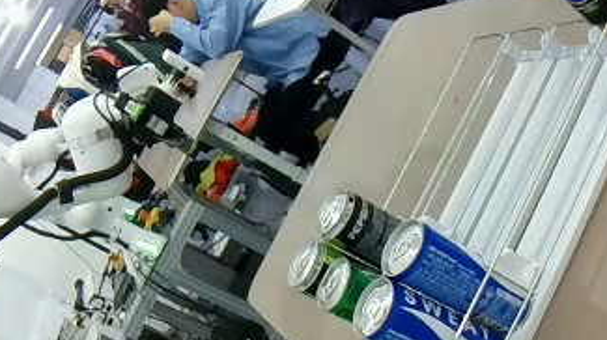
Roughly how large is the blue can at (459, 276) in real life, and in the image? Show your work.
Actual size ≈ 13.0 cm
Edges: (389, 241), (519, 307)
Apparent size = √((519 − 389)² + (307 − 241)²) = 146 px
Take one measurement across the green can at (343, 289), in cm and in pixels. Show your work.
Actual size ≈ 5.0 cm
Edges: (331, 313), (358, 263)
Apparent size = √((358 − 331)² + (313 − 263)²) = 57 px
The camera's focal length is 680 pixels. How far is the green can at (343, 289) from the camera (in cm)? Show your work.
Distance from the camera = focal length × actual size ÷ apparent size = 680 × 5.0 ÷ 57 = 59.6 cm
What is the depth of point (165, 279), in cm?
261.0
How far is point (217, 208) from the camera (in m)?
2.698
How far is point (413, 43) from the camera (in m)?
1.111
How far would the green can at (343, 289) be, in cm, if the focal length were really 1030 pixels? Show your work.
Distance from the camera = focal length × actual size ÷ apparent size = 1030 × 5.0 ÷ 57 = 90.4 cm
